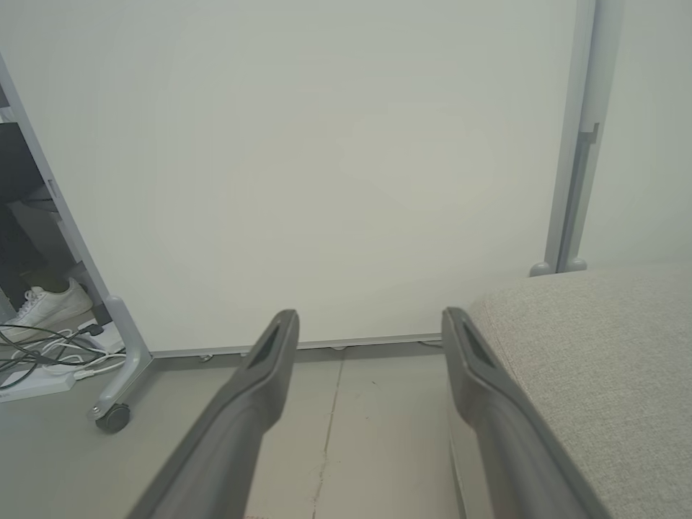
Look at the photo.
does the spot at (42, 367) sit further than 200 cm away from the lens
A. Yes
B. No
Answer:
B
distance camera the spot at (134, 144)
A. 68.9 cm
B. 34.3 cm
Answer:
A
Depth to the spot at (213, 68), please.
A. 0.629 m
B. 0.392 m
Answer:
A
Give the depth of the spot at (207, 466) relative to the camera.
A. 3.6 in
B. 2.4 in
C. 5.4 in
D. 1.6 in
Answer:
B
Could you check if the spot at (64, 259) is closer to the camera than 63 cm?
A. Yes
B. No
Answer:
B
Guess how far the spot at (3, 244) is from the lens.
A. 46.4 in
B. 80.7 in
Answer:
A
